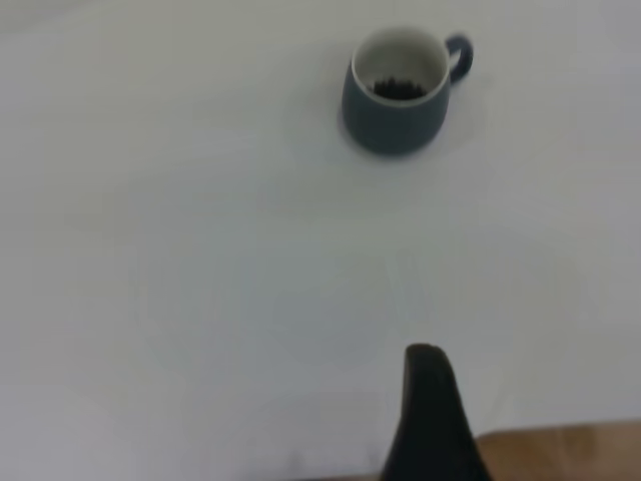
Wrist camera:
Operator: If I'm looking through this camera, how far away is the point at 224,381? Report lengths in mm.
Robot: 512 mm
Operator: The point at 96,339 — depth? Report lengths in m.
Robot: 0.526 m
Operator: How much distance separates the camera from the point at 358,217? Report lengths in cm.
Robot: 55.6 cm
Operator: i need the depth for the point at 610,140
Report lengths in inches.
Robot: 22.6 in
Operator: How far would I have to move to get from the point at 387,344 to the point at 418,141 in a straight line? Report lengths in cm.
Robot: 18.2 cm
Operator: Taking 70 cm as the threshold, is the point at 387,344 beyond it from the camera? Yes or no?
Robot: no
